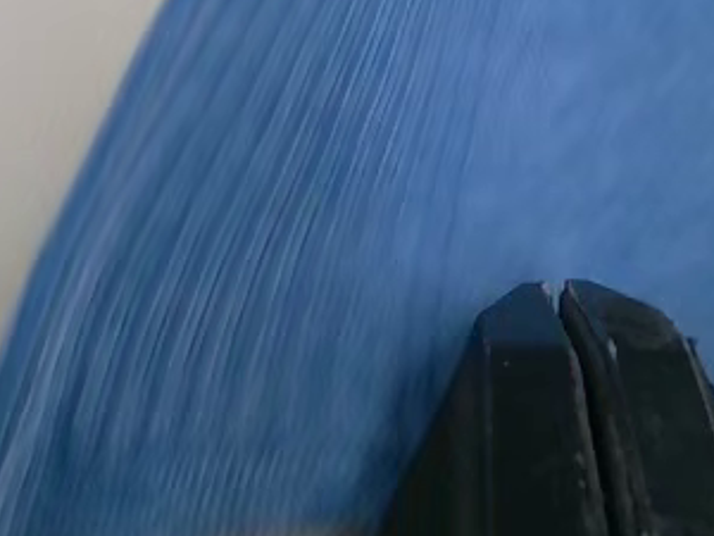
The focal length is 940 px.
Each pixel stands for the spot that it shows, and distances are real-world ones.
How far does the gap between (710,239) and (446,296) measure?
3.4cm

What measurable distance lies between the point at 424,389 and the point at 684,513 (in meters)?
0.04

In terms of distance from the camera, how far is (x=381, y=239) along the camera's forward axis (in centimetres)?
9.9

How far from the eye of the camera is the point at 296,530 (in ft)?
0.28

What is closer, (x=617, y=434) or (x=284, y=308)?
(x=617, y=434)

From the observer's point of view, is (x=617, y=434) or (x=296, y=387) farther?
(x=296, y=387)

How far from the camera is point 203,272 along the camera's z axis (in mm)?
92

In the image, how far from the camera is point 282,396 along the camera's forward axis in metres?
0.09

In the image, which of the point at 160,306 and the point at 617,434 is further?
the point at 160,306

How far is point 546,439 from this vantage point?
0.213 ft

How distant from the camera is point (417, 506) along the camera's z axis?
0.07m

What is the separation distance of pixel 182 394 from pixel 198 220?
0.057ft

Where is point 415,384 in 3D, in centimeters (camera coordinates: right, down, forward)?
(0.6, 1.1, 9.2)

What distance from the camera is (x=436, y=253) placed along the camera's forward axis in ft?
0.33

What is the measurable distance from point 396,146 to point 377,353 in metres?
0.02

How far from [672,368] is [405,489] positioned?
2.2 centimetres

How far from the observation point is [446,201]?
0.335 feet

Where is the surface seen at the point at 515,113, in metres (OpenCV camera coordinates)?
(0.019, -0.018, 0.109)

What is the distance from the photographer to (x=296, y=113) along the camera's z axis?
0.335 feet

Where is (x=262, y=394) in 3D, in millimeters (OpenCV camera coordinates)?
(-8, 12, 90)
